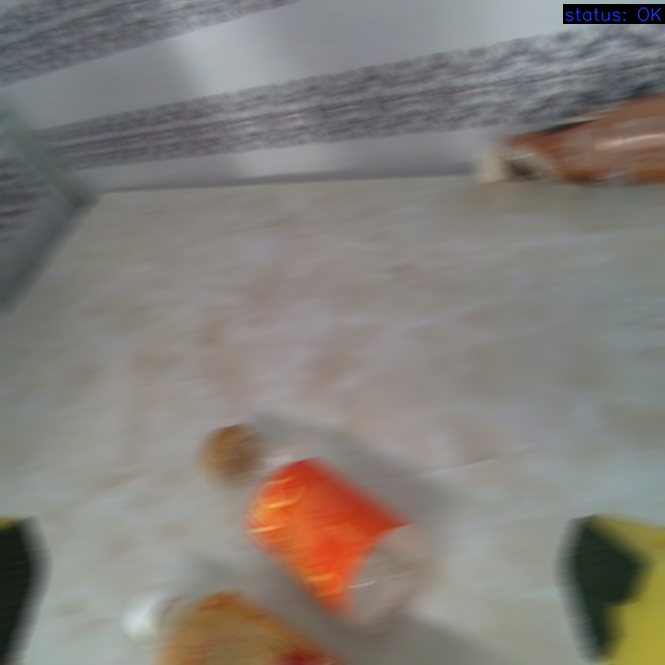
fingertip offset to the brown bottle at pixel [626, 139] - 21.8 cm to the right, then 3.6 cm up, then 31.2 cm forward.
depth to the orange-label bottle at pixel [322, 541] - 27.6 cm.
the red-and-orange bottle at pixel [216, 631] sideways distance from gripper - 4.2 cm to the left.
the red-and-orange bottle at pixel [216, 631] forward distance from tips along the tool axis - 11.1 cm.
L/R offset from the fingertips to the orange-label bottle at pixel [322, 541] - 1.1 cm to the right.
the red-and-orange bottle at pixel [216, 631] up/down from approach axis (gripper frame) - 17.6 cm down.
